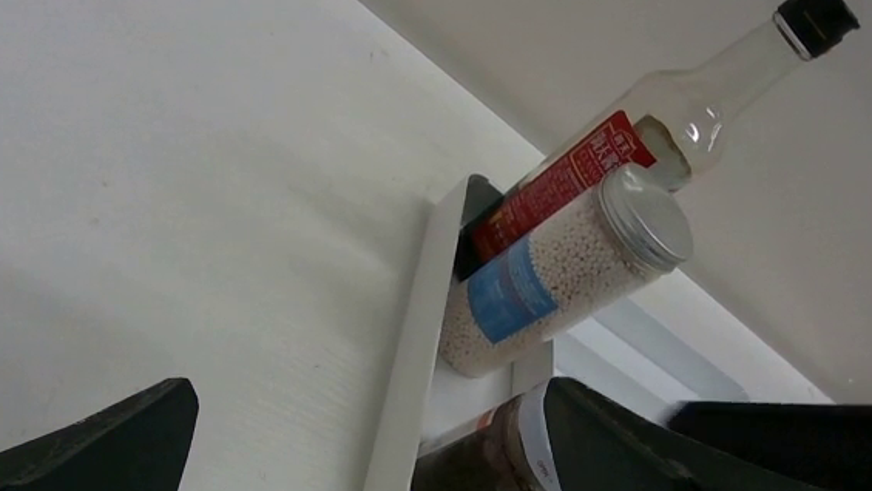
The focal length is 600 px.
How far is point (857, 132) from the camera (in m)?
0.563
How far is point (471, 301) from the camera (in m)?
0.355
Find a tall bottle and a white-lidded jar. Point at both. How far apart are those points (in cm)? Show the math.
Tall bottle: pixel (667, 124), depth: about 31.5 cm
White-lidded jar: pixel (622, 235), depth: about 28.5 cm
Difference in the image plane: about 7.3 cm
Depth difference = 31.5 - 28.5 = 3.0 cm
Distance = sqrt(difference in the image plane^2 + depth difference^2) = sqrt(7.3^2 + 3.0^2) = 7.9 cm
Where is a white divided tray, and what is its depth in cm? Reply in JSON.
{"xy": [633, 348], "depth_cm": 52.9}
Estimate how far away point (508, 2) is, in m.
0.546
